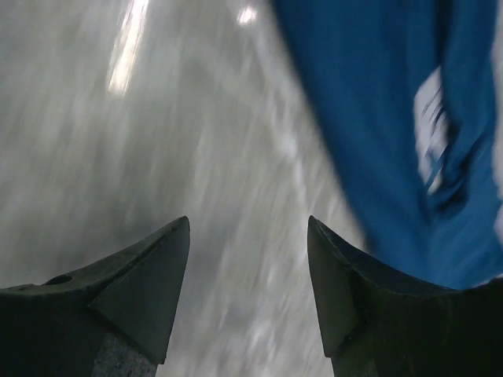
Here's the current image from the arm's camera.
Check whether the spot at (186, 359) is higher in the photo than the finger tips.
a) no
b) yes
a
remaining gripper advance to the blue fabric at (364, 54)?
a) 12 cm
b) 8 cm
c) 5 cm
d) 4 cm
a
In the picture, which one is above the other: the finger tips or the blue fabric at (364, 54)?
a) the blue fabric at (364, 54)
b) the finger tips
a
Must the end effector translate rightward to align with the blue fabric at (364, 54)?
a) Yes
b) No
a
